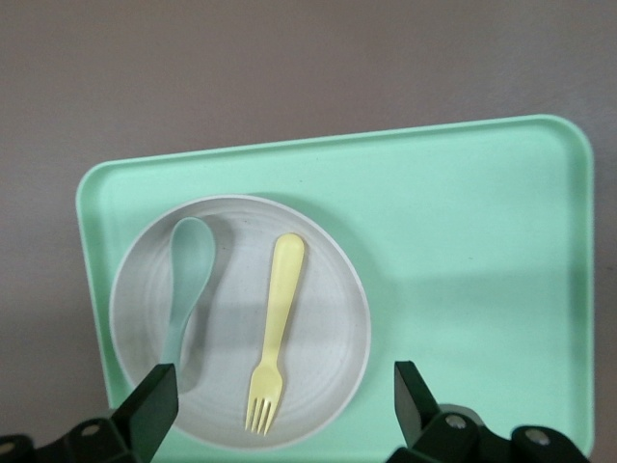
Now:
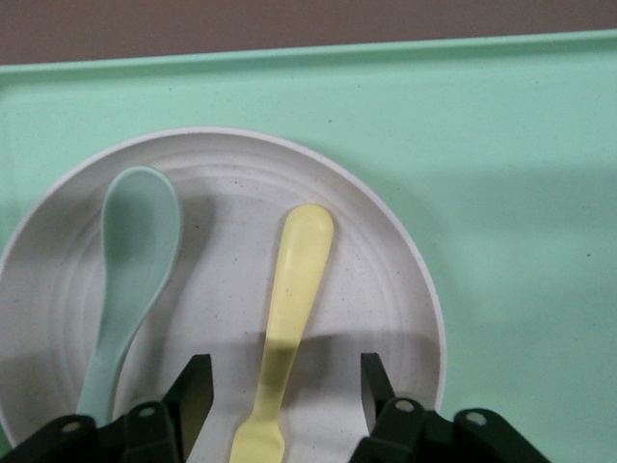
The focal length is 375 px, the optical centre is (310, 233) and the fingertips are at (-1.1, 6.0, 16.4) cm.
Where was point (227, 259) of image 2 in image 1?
[242, 267]
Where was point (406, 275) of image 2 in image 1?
[347, 275]
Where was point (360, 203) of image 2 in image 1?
[316, 233]
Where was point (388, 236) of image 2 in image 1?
[334, 252]
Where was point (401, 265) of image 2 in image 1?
[344, 269]
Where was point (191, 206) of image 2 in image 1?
[220, 237]
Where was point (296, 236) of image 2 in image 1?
[282, 253]
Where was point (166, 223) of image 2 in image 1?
[206, 248]
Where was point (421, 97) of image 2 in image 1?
[356, 164]
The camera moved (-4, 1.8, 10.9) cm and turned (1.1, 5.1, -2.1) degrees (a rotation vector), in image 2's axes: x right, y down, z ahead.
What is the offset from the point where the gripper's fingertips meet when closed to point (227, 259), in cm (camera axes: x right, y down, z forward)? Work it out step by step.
In image 1: (242, 267)
Lens distortion: small, but the parallax is too slight for a reliable depth
Depth ~ 17.9 cm
Right of the camera = (x - centre x) * depth / focal length = (227 - 310) * 17.9 / 375 = -4.0 cm
Down from the camera = (y - centre y) * depth / focal length = (259 - 233) * 17.9 / 375 = 1.2 cm
Offset = (right, down, depth) - fingertips = (-4.0, 1.2, 17.9) - (-1.1, 6.0, 16.4) = (-2.9, -4.8, 1.5) cm
Is that point where the fingertips would close? no
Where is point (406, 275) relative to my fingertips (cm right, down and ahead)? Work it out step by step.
In image 1: (347, 275)
Lens distortion: small
Without the rotation = (347, 275) rotated by (-1.1, -5.1, 2.1) degrees = (312, 283)
Disparity in x = 312 - 406 = -94 px
Pixels from centre = 312 - 310 = 2 px
Depth = (focal length * move right - pixels from centre * move ahead) / disparity = (375 * (-4) - 2 * 10.9) / (-94) = (-1500 - 21.8) / (-94) = -1521.8 / (-94) = 16.2 cm
Right of the camera = (x - centre x) * depth / focal length = (406 - 310) * 16.2 / 375 = 4.1 cm
Down from the camera = (y - centre y) * depth / focal length = (275 - 233) * 16.2 / 375 = 1.8 cm
Offset = (right, down, depth) - fingertips = (4.1, 1.8, 16.2) - (-1.1, 6.0, 16.4) = (5.2, -4.2, -0.2) cm
Is that point where the fingertips would close? no
